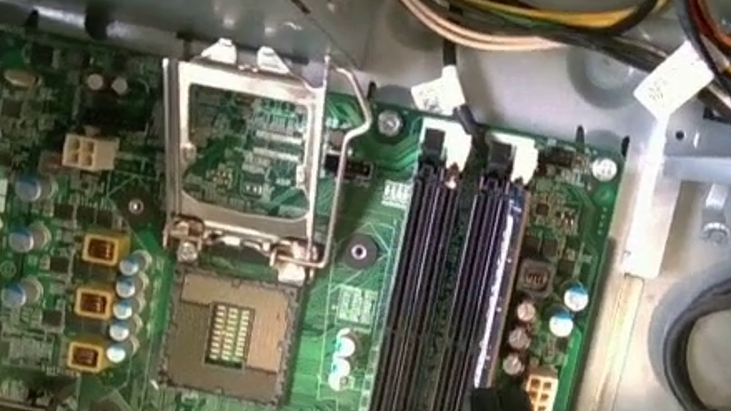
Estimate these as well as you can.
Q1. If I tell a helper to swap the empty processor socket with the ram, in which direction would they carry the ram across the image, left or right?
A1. left

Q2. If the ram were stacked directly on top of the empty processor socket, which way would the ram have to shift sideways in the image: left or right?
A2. left

